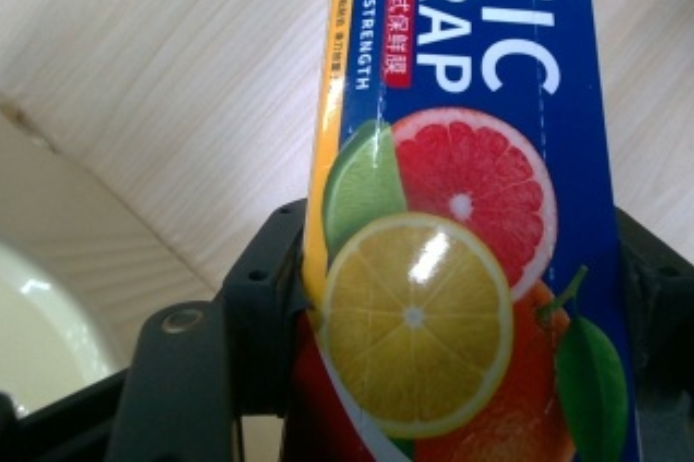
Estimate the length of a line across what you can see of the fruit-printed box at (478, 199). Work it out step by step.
True size ≈ 5.4 cm
Edges: (310, 199), (612, 199)
Size in pixels = 612 - 310 = 302 px
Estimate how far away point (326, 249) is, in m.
0.081
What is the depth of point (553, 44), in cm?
9.4
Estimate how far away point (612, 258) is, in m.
0.082
